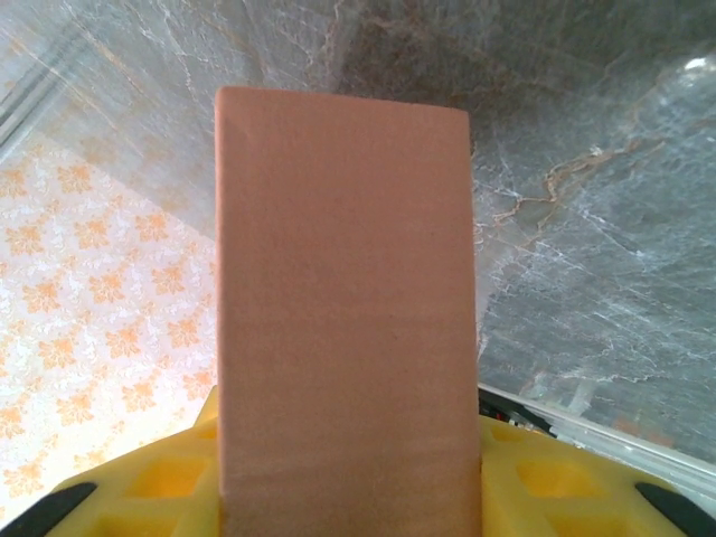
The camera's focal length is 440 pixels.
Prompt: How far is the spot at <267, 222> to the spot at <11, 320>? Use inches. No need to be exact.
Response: 32 inches

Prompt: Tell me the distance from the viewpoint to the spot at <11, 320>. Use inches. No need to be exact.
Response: 27 inches

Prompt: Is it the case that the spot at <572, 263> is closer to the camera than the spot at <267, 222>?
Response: no

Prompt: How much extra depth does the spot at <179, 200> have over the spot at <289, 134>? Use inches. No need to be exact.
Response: 16 inches

